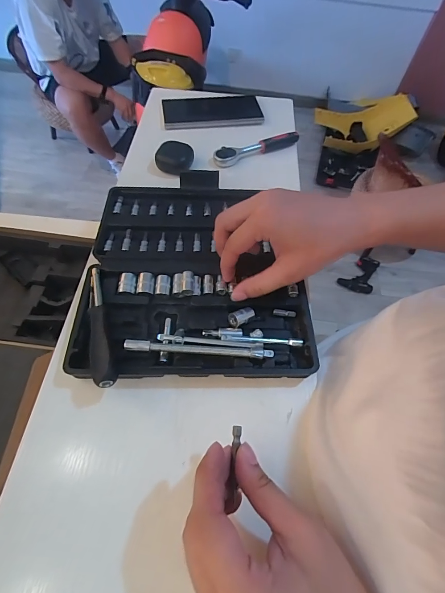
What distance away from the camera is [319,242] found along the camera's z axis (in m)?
0.277

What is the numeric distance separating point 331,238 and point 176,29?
157.4 cm

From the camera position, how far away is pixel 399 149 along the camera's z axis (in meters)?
2.179

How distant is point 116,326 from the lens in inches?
11.84

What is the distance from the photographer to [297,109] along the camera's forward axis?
2.441m

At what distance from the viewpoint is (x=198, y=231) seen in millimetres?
378

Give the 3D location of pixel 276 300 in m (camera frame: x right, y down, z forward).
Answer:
(0.055, 0.004, 0.324)

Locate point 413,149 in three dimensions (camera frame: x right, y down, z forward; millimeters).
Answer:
(1319, -1016, 2209)

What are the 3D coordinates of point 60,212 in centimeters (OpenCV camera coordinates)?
(-90.8, -47.1, 179.0)

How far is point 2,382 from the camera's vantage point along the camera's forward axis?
21.65 inches

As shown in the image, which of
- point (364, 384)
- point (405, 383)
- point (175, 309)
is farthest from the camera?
point (175, 309)

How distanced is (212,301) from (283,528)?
0.633ft

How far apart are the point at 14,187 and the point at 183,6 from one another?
1.313 meters

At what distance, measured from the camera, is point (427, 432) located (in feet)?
0.673

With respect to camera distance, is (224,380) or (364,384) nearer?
(364,384)

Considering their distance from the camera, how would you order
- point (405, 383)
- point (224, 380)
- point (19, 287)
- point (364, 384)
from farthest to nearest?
point (19, 287) > point (224, 380) > point (364, 384) > point (405, 383)

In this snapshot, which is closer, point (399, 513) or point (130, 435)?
point (399, 513)

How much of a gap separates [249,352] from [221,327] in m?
0.041

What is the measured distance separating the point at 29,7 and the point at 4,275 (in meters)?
1.244

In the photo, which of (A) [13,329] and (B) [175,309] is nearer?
(B) [175,309]

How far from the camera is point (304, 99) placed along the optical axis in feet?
8.170

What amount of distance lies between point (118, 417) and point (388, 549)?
216 mm

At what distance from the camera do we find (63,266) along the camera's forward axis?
0.747 meters
